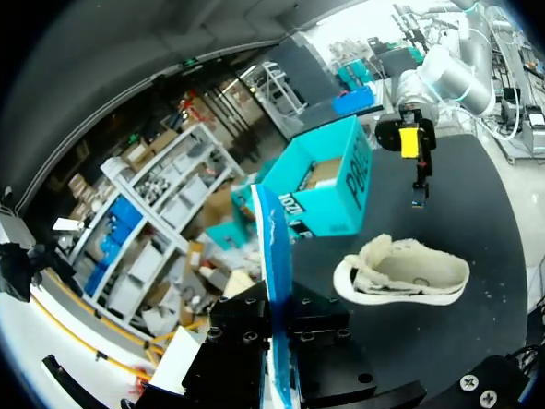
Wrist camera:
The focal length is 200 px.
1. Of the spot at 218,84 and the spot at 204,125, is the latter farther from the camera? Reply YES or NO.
NO
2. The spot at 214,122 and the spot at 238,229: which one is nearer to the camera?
the spot at 238,229
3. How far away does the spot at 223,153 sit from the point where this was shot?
~7.7 ft
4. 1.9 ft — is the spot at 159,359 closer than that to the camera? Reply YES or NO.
NO
